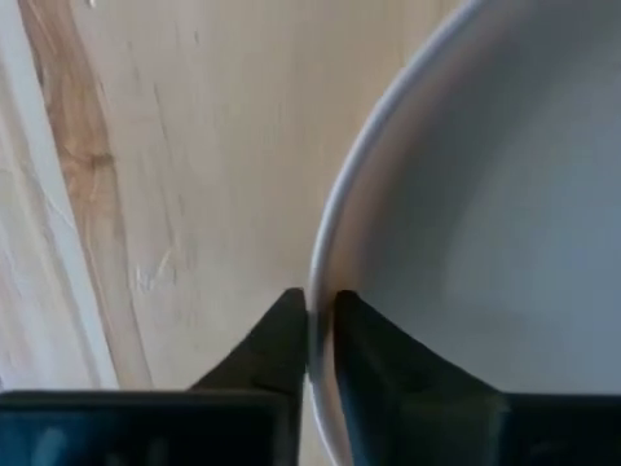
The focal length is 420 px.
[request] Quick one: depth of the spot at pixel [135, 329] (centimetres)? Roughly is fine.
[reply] 13
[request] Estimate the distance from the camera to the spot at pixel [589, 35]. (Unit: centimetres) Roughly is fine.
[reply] 9
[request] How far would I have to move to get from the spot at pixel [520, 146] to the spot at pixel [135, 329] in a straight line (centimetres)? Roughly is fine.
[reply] 12
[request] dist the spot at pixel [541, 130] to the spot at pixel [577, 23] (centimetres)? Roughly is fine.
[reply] 2
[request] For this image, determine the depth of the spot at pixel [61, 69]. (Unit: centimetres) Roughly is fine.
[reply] 10
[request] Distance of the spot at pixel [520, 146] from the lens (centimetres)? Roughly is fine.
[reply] 10
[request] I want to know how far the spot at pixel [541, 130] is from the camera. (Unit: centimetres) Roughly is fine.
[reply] 9
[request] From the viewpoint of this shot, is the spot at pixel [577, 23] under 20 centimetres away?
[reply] Yes
